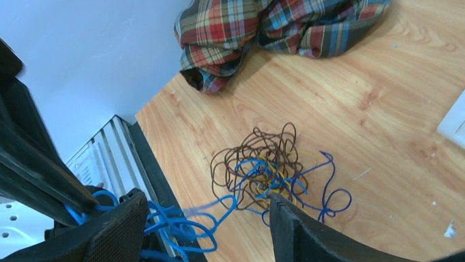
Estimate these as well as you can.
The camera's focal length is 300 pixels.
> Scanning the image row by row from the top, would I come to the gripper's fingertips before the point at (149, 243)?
Yes.
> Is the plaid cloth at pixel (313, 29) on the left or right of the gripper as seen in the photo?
Easy: right.
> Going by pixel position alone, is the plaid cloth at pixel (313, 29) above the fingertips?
Yes.
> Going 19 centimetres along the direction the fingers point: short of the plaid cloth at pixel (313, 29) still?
Yes
